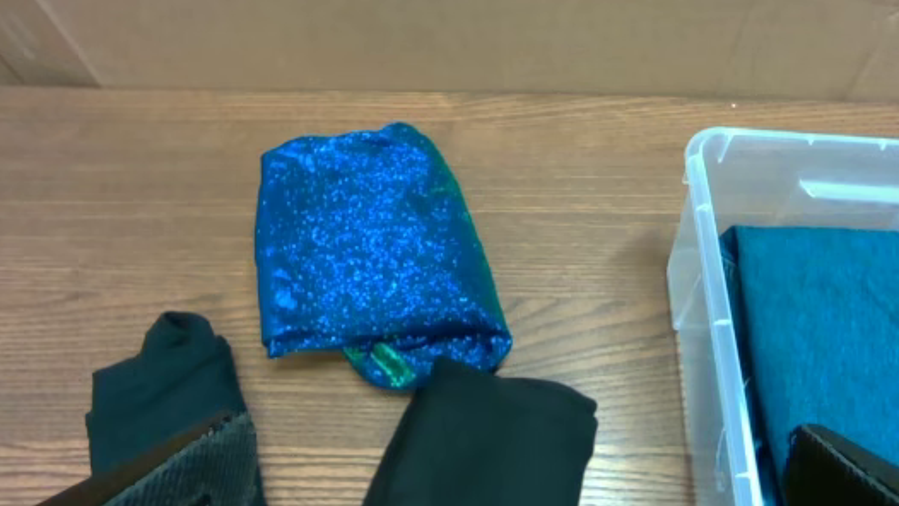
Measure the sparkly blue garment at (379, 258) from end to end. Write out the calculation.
Physical span ~ 16.6 cm
Edge pixels: (258, 277), (480, 244)
Span in the image = sqrt((480 - 258)**2 + (277 - 244)**2) = 224 px
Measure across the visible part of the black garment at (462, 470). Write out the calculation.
Physical span ~ 12.5 cm
Edge pixels: (385, 454), (578, 495)
Span in the image = sqrt((578 - 385)**2 + (495 - 454)**2) = 197 px
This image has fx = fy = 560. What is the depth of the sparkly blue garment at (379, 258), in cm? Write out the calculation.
Depth = focal length * physical span / span in the image = 560 * 16.6 / 224 = 41.5 cm
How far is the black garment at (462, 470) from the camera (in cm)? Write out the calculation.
Depth = focal length * physical span / span in the image = 560 * 12.5 / 197 = 35.5 cm
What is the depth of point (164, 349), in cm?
37.7
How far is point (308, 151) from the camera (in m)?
0.45
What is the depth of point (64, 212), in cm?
49.8
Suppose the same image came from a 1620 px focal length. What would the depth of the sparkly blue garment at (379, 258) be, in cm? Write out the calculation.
Depth = focal length * physical span / span in the image = 1620 * 16.6 / 224 = 120.1 cm
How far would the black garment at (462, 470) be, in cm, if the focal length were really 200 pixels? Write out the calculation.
Depth = focal length * physical span / span in the image = 200 * 12.5 / 197 = 12.7 cm
